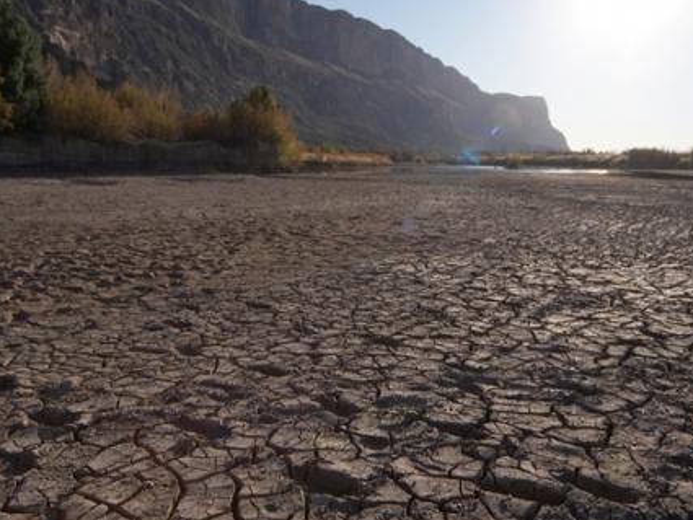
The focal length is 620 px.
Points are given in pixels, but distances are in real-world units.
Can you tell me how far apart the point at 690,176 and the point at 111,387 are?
3044 centimetres

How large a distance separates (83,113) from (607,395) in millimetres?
22600

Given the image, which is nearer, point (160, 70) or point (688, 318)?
point (688, 318)

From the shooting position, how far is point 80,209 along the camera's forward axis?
10.3 m

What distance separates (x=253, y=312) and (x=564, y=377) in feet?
7.37

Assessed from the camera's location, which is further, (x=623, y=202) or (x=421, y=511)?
(x=623, y=202)

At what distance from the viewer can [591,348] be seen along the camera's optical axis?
3.83 metres

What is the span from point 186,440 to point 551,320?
2911 millimetres

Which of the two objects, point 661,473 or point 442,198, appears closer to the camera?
point 661,473

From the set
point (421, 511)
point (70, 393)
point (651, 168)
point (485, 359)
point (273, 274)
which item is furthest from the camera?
point (651, 168)

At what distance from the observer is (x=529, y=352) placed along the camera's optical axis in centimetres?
372

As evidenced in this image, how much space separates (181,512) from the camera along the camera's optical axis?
201 cm

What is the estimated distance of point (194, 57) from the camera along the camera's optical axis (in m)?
80.1

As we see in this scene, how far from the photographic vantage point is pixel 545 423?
2.75m

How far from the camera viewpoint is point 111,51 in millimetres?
67099

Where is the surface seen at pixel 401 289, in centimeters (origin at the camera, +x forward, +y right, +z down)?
(533, 48, 26)

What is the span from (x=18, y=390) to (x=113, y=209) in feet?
26.0

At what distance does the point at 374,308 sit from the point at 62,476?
2.77m

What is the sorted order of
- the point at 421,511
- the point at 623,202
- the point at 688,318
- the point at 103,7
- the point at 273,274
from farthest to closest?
1. the point at 103,7
2. the point at 623,202
3. the point at 273,274
4. the point at 688,318
5. the point at 421,511

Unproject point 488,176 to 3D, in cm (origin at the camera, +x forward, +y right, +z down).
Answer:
(2884, 656, -382)

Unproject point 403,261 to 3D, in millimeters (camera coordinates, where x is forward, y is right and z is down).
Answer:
(6644, 611, 21)

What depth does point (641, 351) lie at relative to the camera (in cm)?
381

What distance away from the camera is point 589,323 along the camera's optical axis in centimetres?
439
